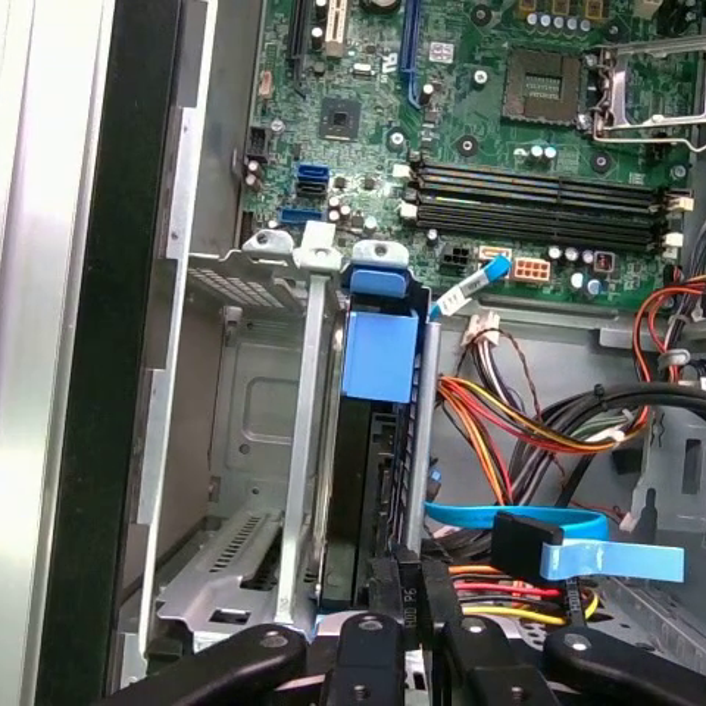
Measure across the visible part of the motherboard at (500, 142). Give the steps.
True span ≈ 24.2 cm
Edge pixels: (251, 124), (688, 156)
Span in the image = √((688 - 251)² + (156 - 124)²) = 438 px
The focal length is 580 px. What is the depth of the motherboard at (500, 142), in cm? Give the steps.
Depth = focal length · true span / span in the image = 580 · 24.2 / 438 = 32.0 cm
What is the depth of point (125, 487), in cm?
15.9
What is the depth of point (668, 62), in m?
0.32
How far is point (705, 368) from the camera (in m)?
0.28
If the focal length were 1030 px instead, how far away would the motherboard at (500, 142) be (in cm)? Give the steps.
Depth = focal length · true span / span in the image = 1030 · 24.2 / 438 = 56.9 cm
